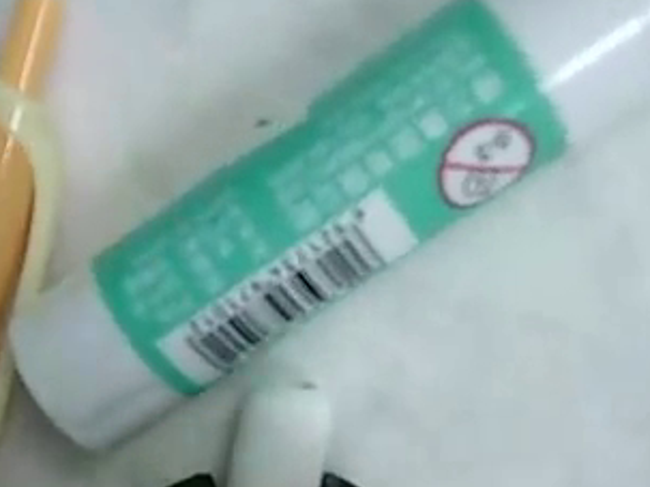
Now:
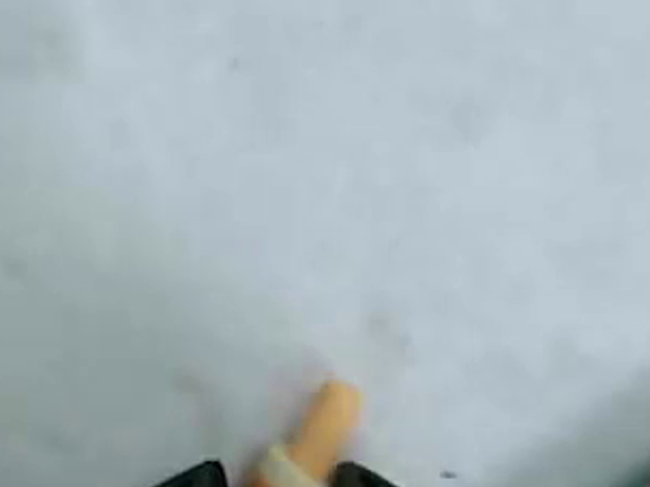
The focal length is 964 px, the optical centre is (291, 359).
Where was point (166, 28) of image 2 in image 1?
out of view
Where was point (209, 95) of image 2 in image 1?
out of view
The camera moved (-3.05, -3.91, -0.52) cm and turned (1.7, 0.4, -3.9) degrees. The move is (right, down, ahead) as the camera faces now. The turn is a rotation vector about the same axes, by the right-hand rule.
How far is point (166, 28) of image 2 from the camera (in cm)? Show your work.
Same point in image 1: out of view, so can't triangulate
Estimated depth ≈ 13.7 cm
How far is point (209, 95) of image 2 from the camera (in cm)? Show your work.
Same point in image 1: out of view, so can't triangulate
Estimated depth ≈ 13.9 cm
